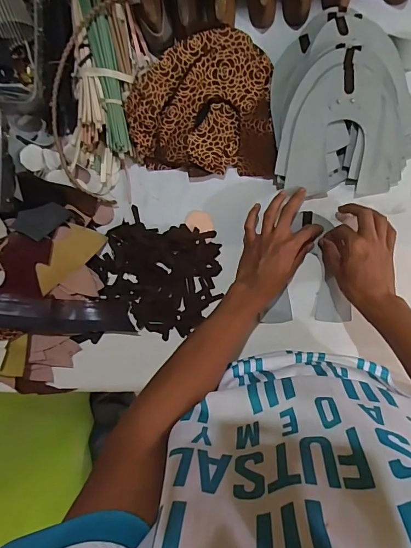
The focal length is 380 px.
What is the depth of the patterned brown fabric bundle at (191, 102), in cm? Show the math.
Edge pixels: (206, 30), (205, 174)
True size ≈ 21.2 cm
Size in pixels = √((206 − 205)² + (174 − 30)²) = 144 px
Depth = focal length × true size ÷ size in pixels = 380 × 21.2 ÷ 144 = 55.9 cm
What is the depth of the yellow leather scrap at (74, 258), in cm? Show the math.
Edge pixels: (42, 295), (104, 235)
True size ≈ 12.7 cm
Size in pixels = √((104 − 42)² + (295 − 235)²) = 86 px
Depth = focal length × true size ÷ size in pixels = 380 × 12.7 ÷ 86 = 56.1 cm
